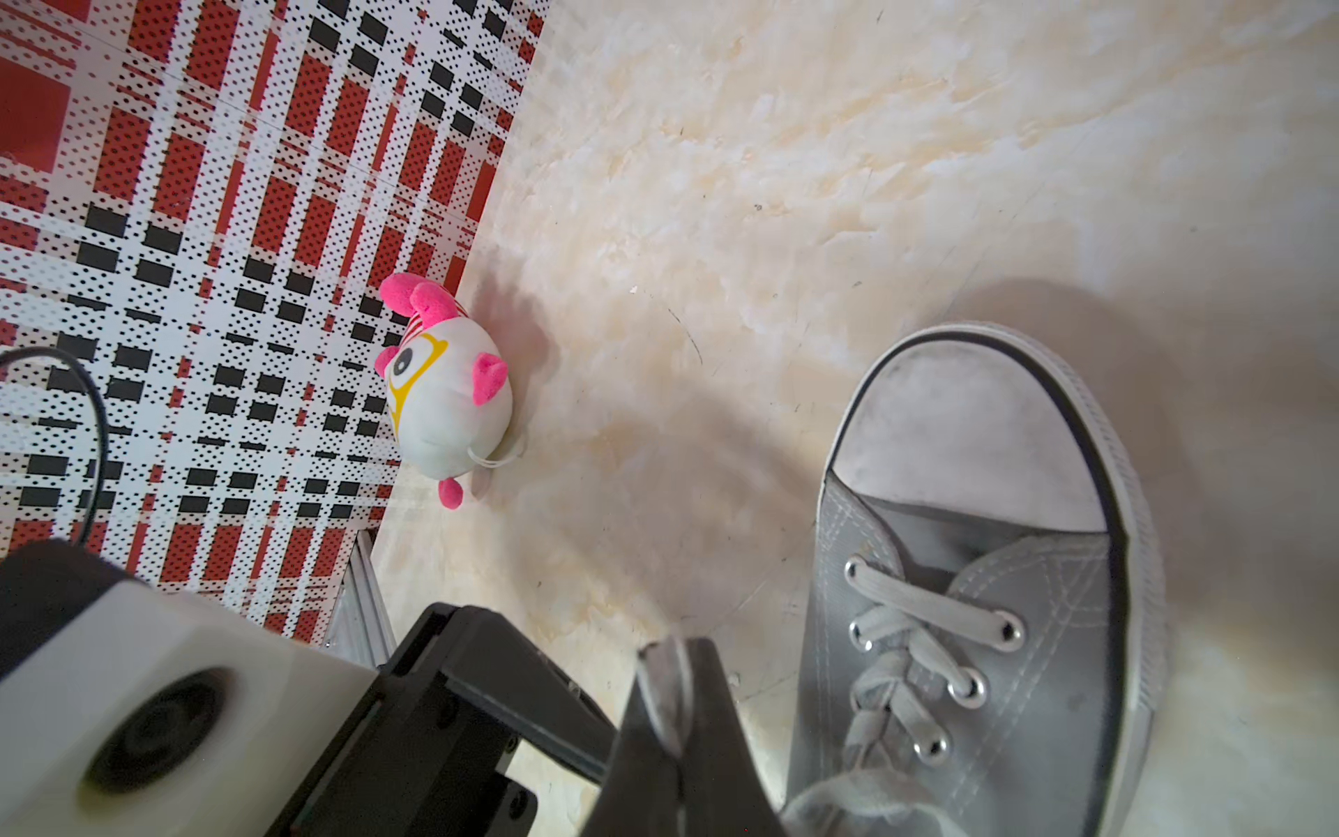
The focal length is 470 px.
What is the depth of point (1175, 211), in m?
0.138
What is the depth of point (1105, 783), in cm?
10.9
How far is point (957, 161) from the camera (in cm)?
18.5
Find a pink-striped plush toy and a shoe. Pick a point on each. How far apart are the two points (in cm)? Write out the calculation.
Pink-striped plush toy: pixel (445, 398), depth ≈ 34.4 cm
Shoe: pixel (978, 580), depth ≈ 12.1 cm
Offset across the image ≈ 25.1 cm
Depth offset = 34.4 − 12.1 = 22.3 cm
Straight-line distance = √(offset across the image² + depth offset²) = √(25.1² + 22.3²) = 33.6 cm
